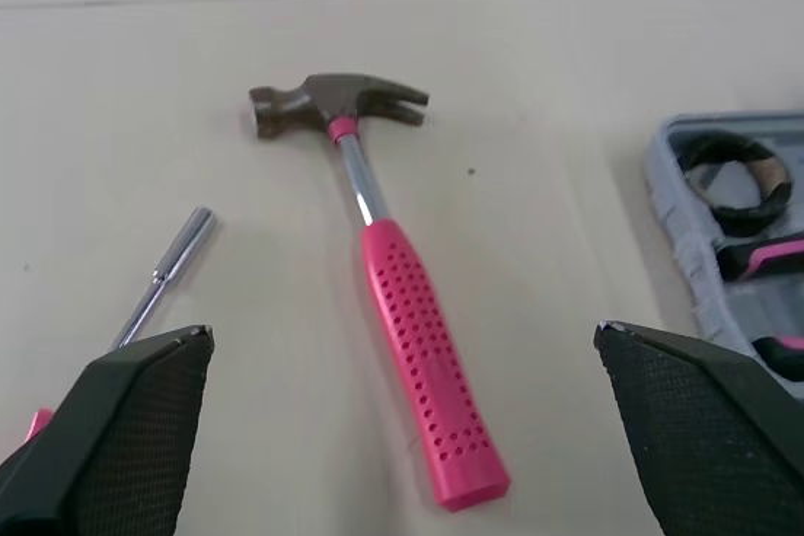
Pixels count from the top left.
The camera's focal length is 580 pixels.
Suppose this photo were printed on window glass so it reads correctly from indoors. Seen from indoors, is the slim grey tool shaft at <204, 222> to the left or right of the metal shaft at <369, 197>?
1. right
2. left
2
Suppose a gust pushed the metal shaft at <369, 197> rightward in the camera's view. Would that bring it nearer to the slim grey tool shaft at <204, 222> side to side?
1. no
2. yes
1
